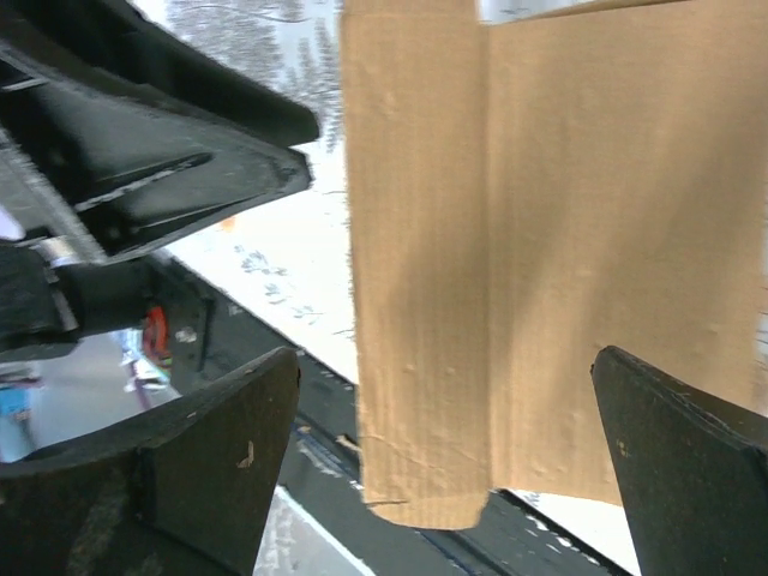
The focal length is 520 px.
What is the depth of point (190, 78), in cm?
20.9
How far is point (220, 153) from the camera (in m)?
0.189
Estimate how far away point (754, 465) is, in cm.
7.1
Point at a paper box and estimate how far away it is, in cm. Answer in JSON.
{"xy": [558, 132], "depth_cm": 17.5}
